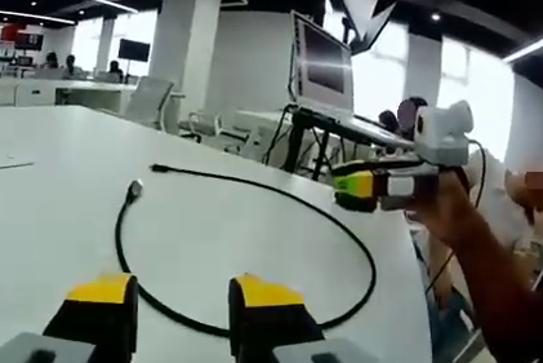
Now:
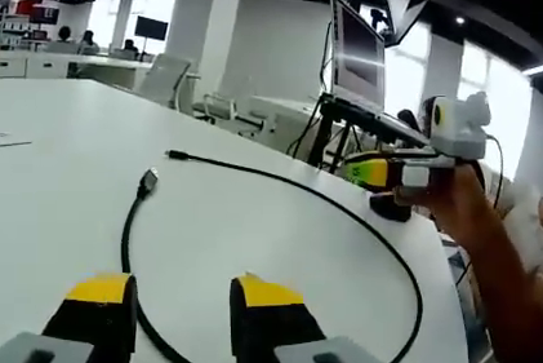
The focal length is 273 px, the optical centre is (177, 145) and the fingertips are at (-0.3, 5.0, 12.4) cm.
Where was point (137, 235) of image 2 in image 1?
[129, 234]
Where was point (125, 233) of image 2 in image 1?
[117, 233]
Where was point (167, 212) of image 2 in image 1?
[155, 217]
